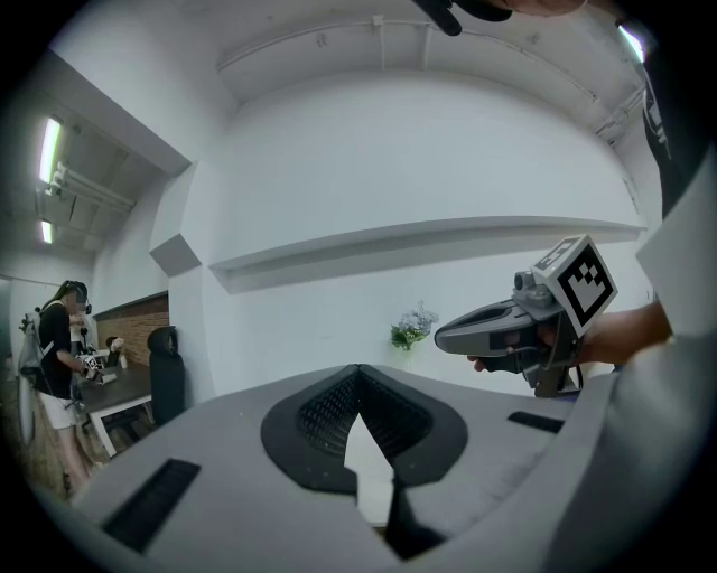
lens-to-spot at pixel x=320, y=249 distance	81cm
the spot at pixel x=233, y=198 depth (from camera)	76cm
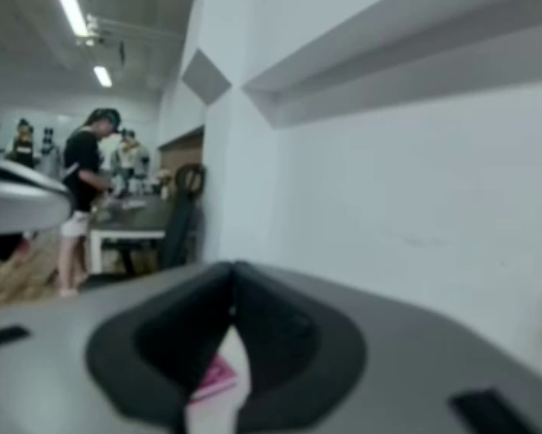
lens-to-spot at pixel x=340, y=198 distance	63cm
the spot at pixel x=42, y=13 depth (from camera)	160cm
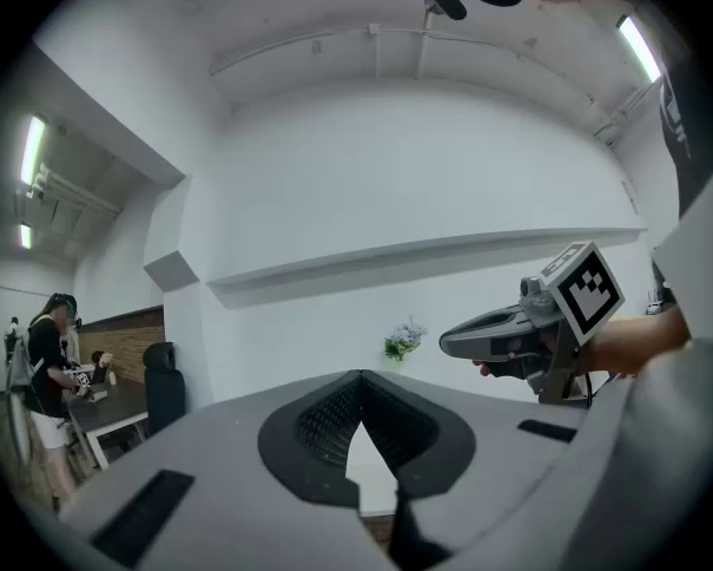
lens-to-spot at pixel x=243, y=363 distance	88cm
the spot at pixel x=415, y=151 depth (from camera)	78cm
